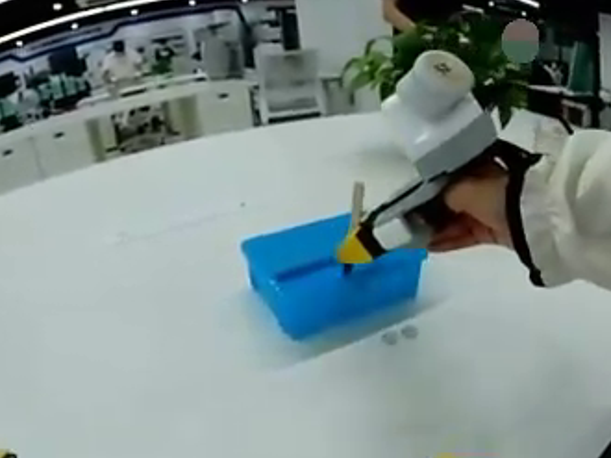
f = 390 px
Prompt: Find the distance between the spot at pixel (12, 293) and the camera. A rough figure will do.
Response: Estimated at 43 centimetres.

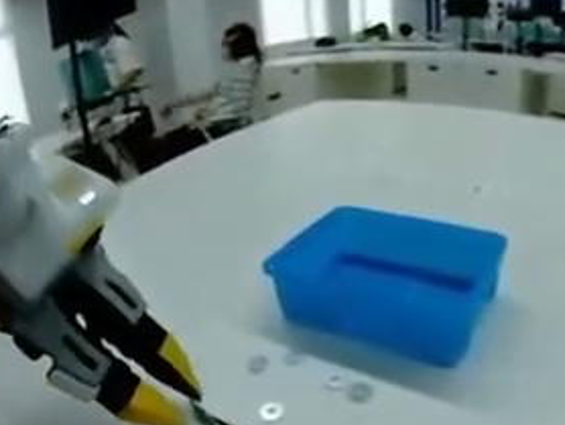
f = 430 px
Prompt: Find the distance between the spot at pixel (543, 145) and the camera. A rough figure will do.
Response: Estimated at 70 centimetres.

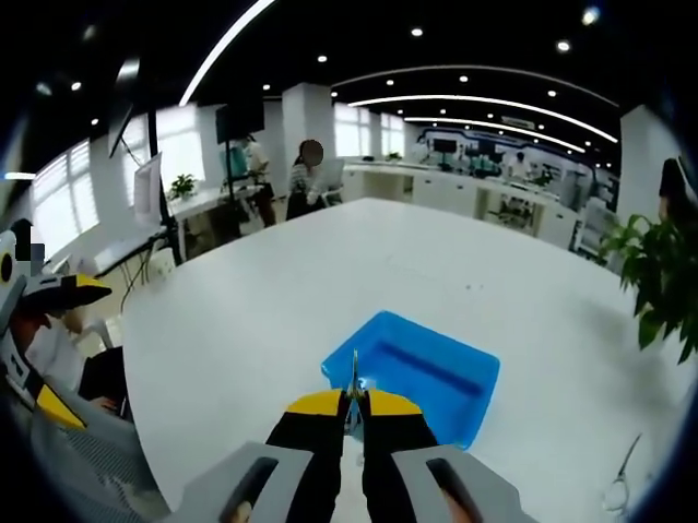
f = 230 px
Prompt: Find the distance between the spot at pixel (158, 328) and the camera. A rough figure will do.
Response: Estimated at 32 centimetres.

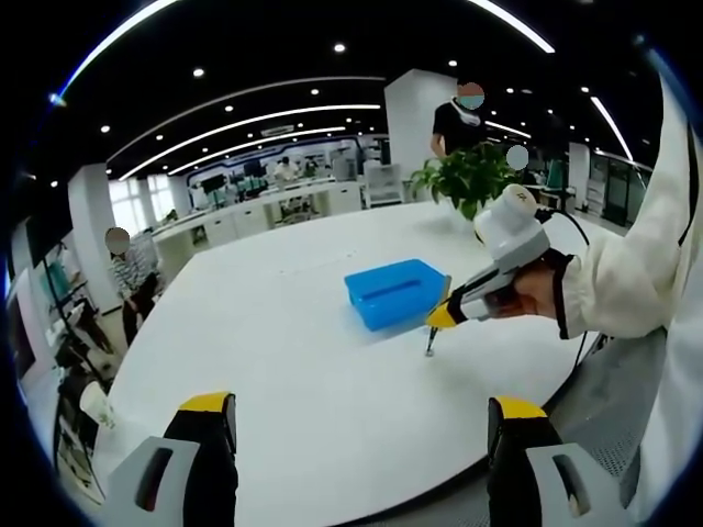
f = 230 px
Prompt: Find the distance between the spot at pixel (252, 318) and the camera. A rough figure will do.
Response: Estimated at 44 centimetres.

